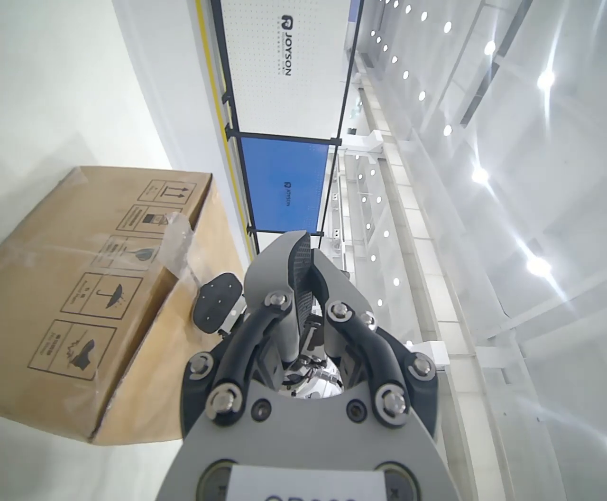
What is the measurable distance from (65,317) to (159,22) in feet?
5.625

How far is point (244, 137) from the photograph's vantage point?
227.3cm

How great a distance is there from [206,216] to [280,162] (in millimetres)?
2428

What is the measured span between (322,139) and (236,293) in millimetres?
2327

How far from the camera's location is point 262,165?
8.250 ft

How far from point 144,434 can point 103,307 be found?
0.302 ft

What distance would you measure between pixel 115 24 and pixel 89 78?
0.091 m

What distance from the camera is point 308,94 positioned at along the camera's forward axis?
6.315 feet

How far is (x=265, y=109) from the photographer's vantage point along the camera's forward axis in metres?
2.049

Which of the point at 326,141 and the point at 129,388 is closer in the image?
the point at 129,388

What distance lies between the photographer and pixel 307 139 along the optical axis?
223.9 centimetres

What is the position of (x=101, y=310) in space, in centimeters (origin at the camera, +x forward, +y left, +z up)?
(14.5, 14.0, -4.0)

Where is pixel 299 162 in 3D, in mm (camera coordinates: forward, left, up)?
(2449, 108, 958)

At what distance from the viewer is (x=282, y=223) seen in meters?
3.213

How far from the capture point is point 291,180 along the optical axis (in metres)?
2.639

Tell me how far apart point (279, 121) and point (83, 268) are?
232.2 cm

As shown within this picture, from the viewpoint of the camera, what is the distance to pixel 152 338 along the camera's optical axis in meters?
0.147

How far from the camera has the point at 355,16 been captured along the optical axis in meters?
1.525

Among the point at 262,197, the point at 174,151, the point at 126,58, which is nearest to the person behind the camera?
the point at 126,58

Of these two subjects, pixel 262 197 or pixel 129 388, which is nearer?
pixel 129 388

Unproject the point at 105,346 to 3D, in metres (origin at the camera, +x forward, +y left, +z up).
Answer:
(0.132, 0.126, -0.059)

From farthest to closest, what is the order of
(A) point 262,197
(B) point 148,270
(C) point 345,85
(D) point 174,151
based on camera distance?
(A) point 262,197, (C) point 345,85, (D) point 174,151, (B) point 148,270

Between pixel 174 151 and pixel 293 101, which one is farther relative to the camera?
pixel 293 101
